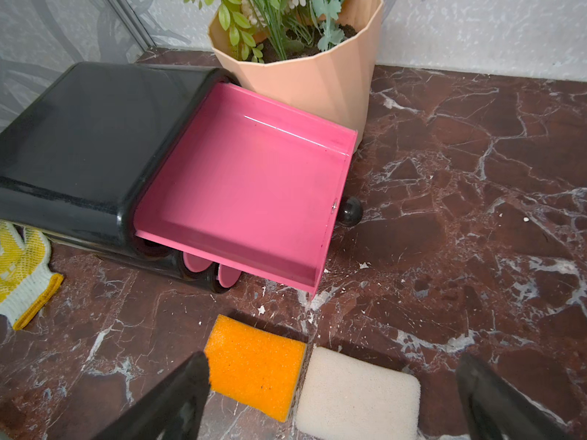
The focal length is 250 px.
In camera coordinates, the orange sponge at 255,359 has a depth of 27.4 cm.
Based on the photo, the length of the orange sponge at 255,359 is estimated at 11.2 cm.
